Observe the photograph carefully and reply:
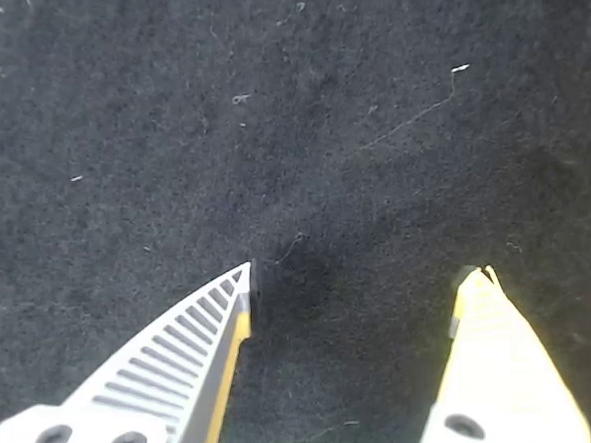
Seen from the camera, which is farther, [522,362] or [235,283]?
[235,283]

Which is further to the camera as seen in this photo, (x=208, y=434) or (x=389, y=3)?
(x=389, y=3)

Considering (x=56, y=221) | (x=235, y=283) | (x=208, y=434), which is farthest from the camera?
(x=56, y=221)

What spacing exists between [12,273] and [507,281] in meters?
0.154

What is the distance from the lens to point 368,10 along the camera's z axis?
0.443ft

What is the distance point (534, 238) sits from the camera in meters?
0.139

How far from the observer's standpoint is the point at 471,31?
135 millimetres

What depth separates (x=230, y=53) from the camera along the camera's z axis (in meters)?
0.136

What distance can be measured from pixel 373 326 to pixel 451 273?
2.9cm

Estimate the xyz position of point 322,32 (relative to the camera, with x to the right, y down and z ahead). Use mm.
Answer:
(8, -57, 136)

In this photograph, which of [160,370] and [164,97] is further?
[164,97]

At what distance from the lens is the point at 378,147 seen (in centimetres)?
13.8

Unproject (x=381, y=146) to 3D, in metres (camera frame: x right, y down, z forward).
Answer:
(0.026, -0.023, 0.138)

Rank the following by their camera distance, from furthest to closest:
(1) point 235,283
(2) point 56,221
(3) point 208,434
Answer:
(2) point 56,221, (1) point 235,283, (3) point 208,434

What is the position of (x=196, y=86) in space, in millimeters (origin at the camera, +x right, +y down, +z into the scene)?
(-30, -41, 137)

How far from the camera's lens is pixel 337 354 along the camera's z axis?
0.142 m

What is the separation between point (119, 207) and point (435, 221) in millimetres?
98

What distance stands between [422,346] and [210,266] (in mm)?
71

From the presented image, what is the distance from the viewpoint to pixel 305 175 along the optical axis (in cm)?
13.9

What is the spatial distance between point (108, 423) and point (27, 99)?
10.9cm

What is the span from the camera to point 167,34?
0.447 ft

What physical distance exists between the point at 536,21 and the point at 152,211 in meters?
0.129

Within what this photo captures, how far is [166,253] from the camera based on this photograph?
0.462 ft
